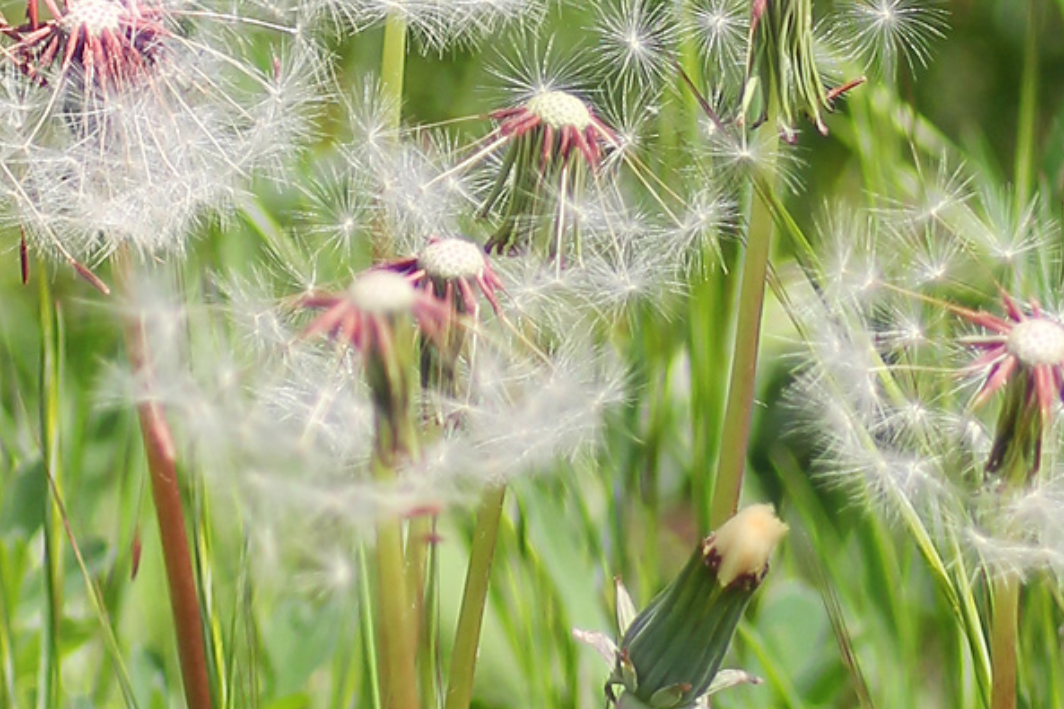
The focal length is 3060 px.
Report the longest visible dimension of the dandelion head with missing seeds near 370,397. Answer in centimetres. Around 3.8cm.
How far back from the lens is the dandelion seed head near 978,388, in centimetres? Around 26.0cm.
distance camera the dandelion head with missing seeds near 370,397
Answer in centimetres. Around 23.1cm.
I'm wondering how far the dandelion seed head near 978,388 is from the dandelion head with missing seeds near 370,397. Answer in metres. Around 0.058m.
